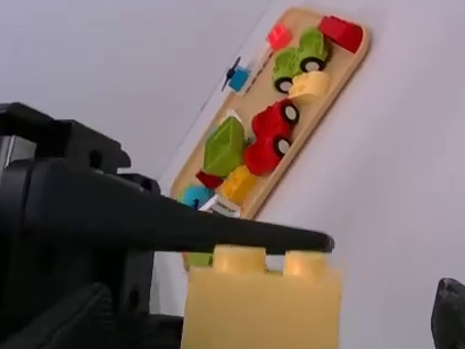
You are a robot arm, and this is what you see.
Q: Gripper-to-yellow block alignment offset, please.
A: 0.2 centimeters to the left, then 0.0 centimeters down
